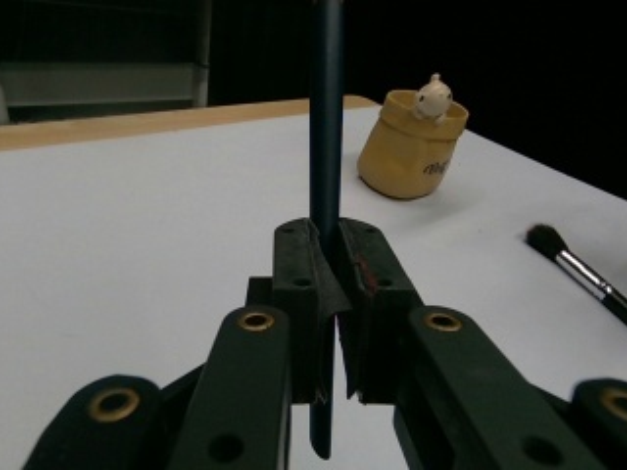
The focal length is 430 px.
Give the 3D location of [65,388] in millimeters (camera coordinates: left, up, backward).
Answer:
(108, -67, -176)

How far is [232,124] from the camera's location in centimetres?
45.9

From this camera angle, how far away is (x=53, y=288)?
219mm

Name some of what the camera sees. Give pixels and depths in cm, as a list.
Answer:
- stick [324,118]: 8.5 cm
- pot [410,147]: 36.0 cm

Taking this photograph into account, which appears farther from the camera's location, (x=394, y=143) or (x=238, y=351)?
(x=394, y=143)

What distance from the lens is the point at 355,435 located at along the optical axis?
7.53 inches

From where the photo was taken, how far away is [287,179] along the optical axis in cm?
37.9

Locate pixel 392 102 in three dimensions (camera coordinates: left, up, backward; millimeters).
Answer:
(-65, 110, -360)

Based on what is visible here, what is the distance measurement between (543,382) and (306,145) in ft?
1.007

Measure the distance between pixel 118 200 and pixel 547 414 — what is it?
0.991 feet

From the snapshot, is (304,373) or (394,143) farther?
(394,143)

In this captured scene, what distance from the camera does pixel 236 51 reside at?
1.783 m

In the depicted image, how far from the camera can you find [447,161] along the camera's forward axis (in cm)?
38.8

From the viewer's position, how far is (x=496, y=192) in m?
0.444

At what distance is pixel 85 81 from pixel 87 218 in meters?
1.514

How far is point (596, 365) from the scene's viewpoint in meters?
0.266

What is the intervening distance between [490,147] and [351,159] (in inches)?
8.84

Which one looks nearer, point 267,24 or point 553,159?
point 553,159
